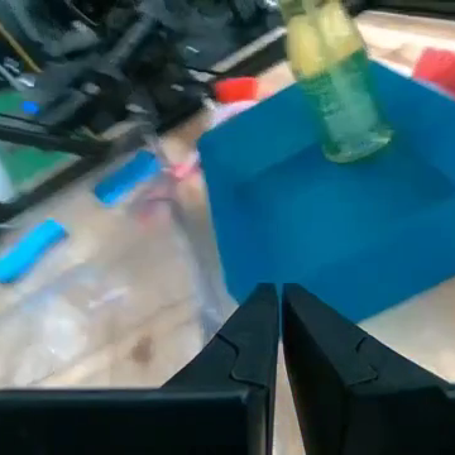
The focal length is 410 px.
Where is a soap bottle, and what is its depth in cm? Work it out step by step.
Location: (327, 57)
Edge pixels: (301, 86), (368, 63)
Apparent span = √((368 - 301)² + (86 - 63)²) = 71 px
True span ≈ 5.8 cm
Distance from the camera = focal length × true span / apparent span = 410 × 5.8 / 71 = 33.5 cm
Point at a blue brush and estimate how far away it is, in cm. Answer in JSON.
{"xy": [10, 266], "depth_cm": 55.0}
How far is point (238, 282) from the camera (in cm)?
24.0
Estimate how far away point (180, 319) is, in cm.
33.6
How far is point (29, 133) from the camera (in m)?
0.66
